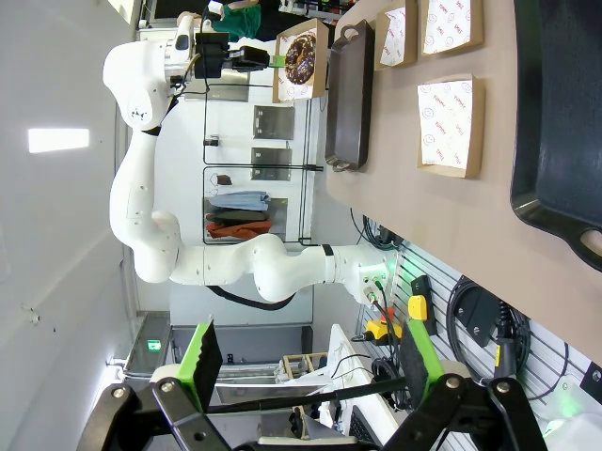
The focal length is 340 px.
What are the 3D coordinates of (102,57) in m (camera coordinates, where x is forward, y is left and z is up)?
(2.742, 2.080, 1.805)

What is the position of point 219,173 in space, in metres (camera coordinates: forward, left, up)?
(4.208, 1.094, 0.764)

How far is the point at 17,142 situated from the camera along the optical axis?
5.069ft

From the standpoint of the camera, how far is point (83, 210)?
8.818 feet

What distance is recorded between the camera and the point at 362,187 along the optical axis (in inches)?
32.84

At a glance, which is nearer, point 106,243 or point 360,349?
point 360,349

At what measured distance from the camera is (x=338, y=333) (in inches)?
49.41

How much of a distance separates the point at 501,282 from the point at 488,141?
0.184m

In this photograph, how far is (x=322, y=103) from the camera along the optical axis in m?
4.286

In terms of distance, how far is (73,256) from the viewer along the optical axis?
97.79 inches

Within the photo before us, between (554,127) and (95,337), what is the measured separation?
11.812ft

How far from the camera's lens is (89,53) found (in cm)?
242.2

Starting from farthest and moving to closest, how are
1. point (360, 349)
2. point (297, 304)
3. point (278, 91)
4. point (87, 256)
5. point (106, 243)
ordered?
point (297, 304) → point (106, 243) → point (87, 256) → point (360, 349) → point (278, 91)

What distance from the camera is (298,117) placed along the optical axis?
427.9cm

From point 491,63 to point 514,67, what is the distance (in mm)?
47

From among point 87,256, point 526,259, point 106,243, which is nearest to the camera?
point 526,259

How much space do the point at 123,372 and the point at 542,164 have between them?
3.975 m

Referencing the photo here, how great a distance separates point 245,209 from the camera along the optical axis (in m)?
4.260

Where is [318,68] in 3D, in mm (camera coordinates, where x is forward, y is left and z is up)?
(504, -20, 265)

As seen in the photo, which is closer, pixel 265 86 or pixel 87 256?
pixel 87 256

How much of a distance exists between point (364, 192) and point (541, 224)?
0.545 meters

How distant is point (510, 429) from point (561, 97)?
350mm

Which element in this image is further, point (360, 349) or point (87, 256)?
point (87, 256)
